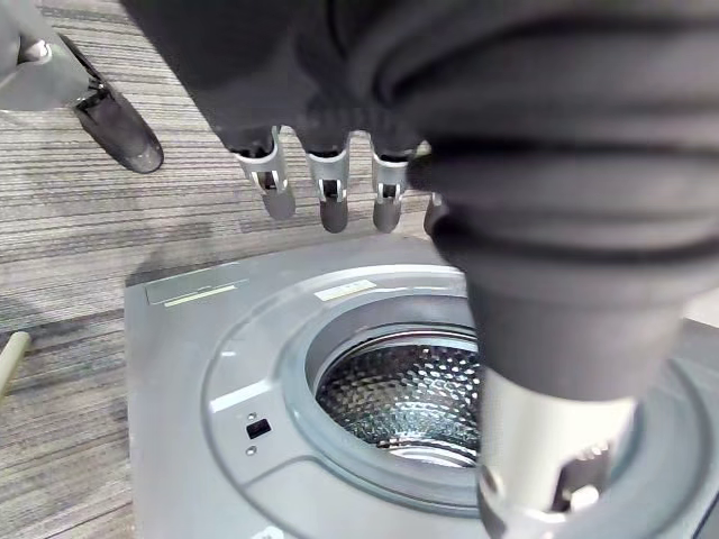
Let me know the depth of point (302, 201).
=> Around 25.8 inches.
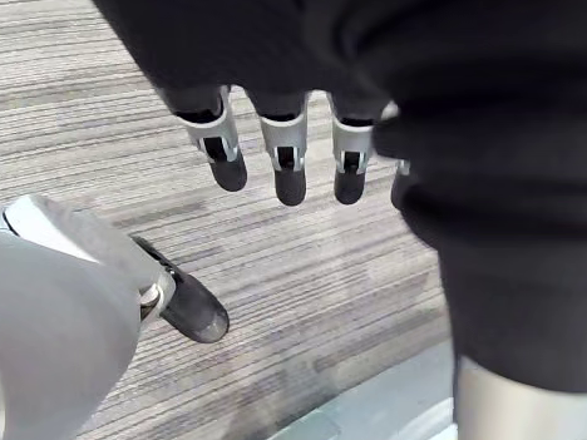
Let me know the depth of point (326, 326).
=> Around 22.7 inches.
